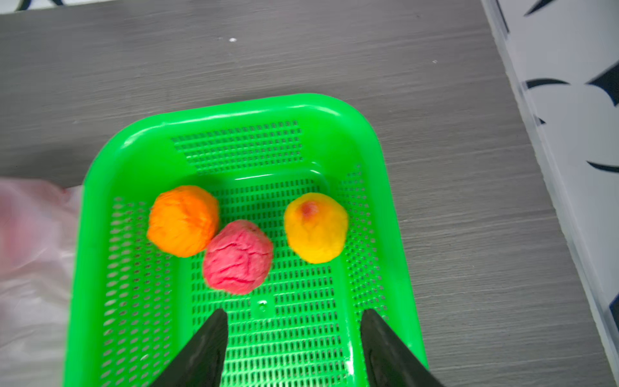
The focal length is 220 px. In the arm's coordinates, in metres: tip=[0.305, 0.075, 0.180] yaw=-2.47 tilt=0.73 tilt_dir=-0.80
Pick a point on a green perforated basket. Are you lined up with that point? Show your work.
Green perforated basket: at (261, 151)
Going straight down, the gripper lands at: (312, 280)
Error right in the image ≈ -0.056 m
Error up in the image ≈ 0.133 m
Image right, in the arm's axes = (cos(yaw), sin(yaw)) = (cos(-2.47), sin(-2.47)) = (-0.783, -0.622)
Image up, in the arm's axes = (-sin(yaw), cos(yaw)) = (0.622, -0.783)
Move = error right × image right + error up × image up = -0.056 × (-0.783, -0.622) + 0.133 × (0.622, -0.783) = (0.127, -0.069) m
Target = tip + move = (0.305, 0.075) + (0.127, -0.069) = (0.432, 0.006) m
Distance to move = √(0.127² + (-0.069)²) = 0.145 m
Lined up (within 0.02 m)? 0.145 ≥ 0.02, so no
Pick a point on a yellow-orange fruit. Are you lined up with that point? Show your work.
Yellow-orange fruit: at (183, 221)
Going straight down, the gripper lands at: (312, 280)
Error right in the image ≈ -0.125 m
Error up in the image ≈ 0.056 m
Image right, in the arm's axes = (cos(yaw), sin(yaw)) = (cos(-2.47), sin(-2.47)) = (-0.783, -0.622)
Image up, in the arm's axes = (-sin(yaw), cos(yaw)) = (0.622, -0.783)
Move = error right × image right + error up × image up = -0.125 × (-0.783, -0.622) + 0.056 × (0.622, -0.783) = (0.133, 0.034) m
Target = tip + move = (0.305, 0.075) + (0.133, 0.034) = (0.438, 0.109) m
Distance to move = √(0.133² + 0.034²) = 0.137 m
Lined up (within 0.02 m)? 0.137 ≥ 0.02, so no
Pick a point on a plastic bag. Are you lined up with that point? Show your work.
Plastic bag: at (44, 241)
Going straight down, the gripper lands at: (312, 280)
Error right in the image ≈ -0.255 m
Error up in the image ≈ 0.037 m
Image right, in the arm's axes = (cos(yaw), sin(yaw)) = (cos(-2.47), sin(-2.47)) = (-0.783, -0.622)
Image up, in the arm's axes = (-sin(yaw), cos(yaw)) = (0.622, -0.783)
Move = error right × image right + error up × image up = -0.255 × (-0.783, -0.622) + 0.037 × (0.622, -0.783) = (0.223, 0.130) m
Target = tip + move = (0.305, 0.075) + (0.223, 0.130) = (0.528, 0.205) m
Distance to move = √(0.223² + 0.130²) = 0.258 m
Lined up (within 0.02 m)? 0.258 ≥ 0.02, so no
